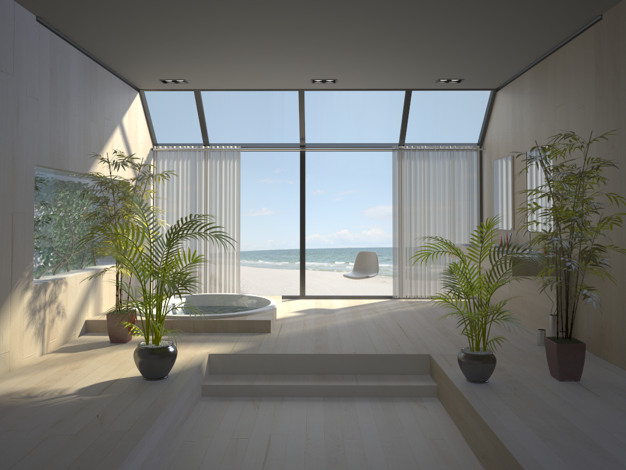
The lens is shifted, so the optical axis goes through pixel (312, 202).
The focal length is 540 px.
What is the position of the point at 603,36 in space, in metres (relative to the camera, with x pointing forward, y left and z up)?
(4.32, -2.32, 1.32)

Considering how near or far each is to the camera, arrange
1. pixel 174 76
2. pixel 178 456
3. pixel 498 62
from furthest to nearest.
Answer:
1. pixel 174 76
2. pixel 498 62
3. pixel 178 456

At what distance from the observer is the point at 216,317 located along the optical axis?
211 inches

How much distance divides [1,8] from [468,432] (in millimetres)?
4295

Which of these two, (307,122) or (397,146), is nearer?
(397,146)

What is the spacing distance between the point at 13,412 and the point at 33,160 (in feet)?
6.65

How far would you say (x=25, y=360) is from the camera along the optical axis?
166 inches

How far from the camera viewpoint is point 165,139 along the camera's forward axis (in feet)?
54.4

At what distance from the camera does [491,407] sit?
322cm

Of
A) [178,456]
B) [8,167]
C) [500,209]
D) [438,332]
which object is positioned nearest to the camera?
[178,456]

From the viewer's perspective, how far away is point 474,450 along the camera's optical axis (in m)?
3.22

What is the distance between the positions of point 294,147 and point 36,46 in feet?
12.3

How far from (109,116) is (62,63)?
112 centimetres

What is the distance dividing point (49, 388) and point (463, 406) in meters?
2.71

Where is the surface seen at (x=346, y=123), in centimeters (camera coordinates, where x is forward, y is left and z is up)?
(1784, -112, 261)

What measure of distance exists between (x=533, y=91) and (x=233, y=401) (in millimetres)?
4284

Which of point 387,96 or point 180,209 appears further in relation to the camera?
point 387,96

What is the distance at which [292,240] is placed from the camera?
1772 centimetres

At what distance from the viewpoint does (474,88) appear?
684 cm

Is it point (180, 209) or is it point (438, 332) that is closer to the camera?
point (438, 332)

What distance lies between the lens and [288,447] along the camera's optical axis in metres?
3.30

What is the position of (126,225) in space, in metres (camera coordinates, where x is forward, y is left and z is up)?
(3.63, 1.25, -0.15)

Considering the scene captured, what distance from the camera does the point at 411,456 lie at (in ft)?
10.4
